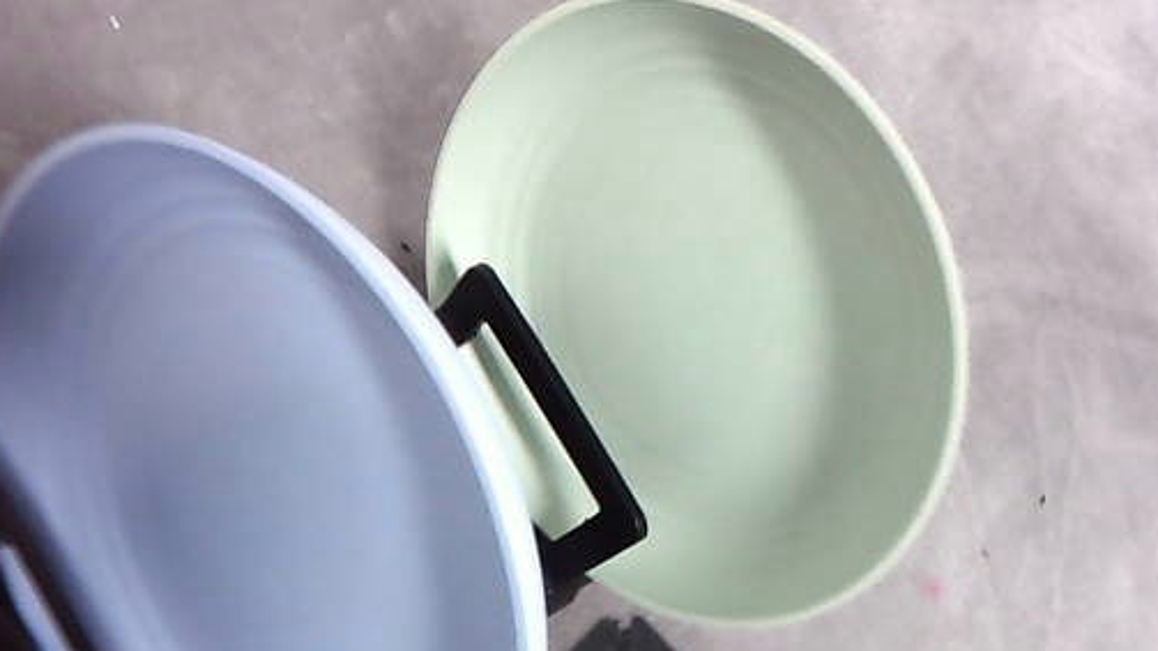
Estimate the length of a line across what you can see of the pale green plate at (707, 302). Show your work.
True size ≈ 19.1 cm
Edges: (546, 14), (874, 577)
Apparent size = √((874 − 546)² + (577 − 14)²) = 652 px
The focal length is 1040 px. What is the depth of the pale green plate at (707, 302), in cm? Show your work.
Depth = focal length × true size ÷ apparent size = 1040 × 19.1 ÷ 652 = 30.5 cm
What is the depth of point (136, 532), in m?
0.296
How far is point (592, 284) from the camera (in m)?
0.358
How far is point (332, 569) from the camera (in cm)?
26.5
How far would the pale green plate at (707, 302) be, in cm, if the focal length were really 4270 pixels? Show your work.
Depth = focal length × true size ÷ apparent size = 4270 × 19.1 ÷ 652 = 125.1 cm
